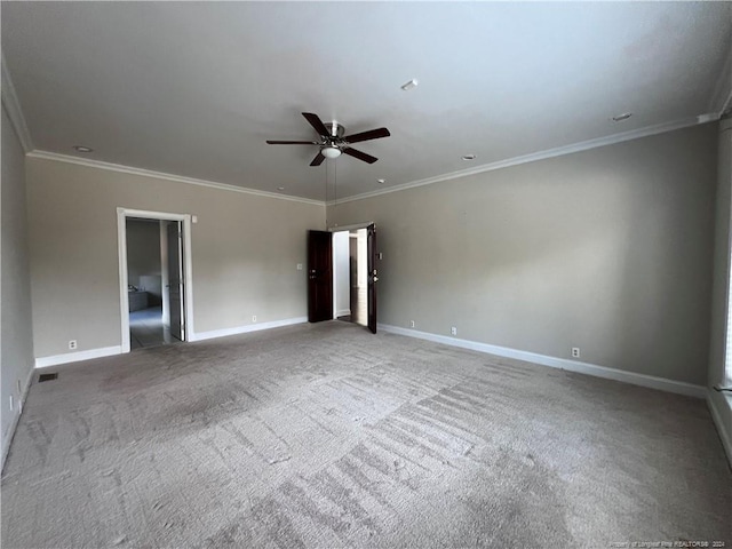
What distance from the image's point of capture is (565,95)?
2.57m

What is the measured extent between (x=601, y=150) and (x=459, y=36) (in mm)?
2656

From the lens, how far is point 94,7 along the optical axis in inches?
64.9

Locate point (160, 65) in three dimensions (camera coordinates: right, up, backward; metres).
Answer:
(-1.42, 1.44, -2.15)

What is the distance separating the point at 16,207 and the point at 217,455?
127 inches

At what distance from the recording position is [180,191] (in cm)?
505

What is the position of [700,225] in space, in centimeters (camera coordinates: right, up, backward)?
(322, 47, -300)

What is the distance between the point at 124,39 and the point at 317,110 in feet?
4.46

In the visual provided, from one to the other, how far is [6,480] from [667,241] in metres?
5.60

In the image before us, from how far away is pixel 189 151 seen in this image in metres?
3.82

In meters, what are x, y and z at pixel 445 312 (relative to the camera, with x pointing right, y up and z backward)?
(1.29, -0.62, -5.04)

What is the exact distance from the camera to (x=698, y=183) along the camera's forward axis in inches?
118

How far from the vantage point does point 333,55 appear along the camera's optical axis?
80.9 inches

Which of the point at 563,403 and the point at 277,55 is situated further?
the point at 563,403

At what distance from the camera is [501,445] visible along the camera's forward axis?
227 centimetres

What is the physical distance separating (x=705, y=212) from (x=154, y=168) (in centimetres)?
660

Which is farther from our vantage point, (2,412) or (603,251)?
(603,251)

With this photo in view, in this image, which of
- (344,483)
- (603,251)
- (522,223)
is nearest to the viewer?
(344,483)

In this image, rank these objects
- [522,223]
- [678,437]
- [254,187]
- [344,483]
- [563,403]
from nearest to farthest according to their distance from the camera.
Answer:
[344,483]
[678,437]
[563,403]
[522,223]
[254,187]

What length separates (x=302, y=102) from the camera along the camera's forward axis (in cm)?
264

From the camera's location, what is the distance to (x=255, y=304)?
6.04m

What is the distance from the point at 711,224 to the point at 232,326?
6.51 m
